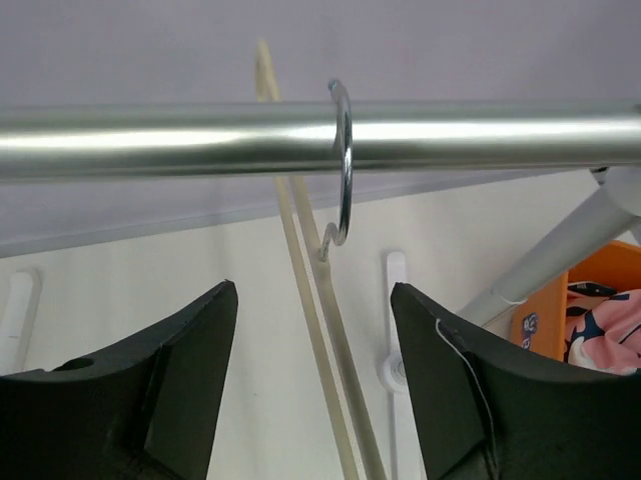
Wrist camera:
1. Looking at this photo, would you say the shiny steel rail at (150,140) is nearer to the camera than the point at (87,23)?
yes
2. Taking the point at (191,17) as the reference, how far behind it is the point at (618,307) in depth in meters? Tell me briefly.
About 0.109m further away.
3. Is it more than 0.5m from the camera to the point at (257,180)?
yes
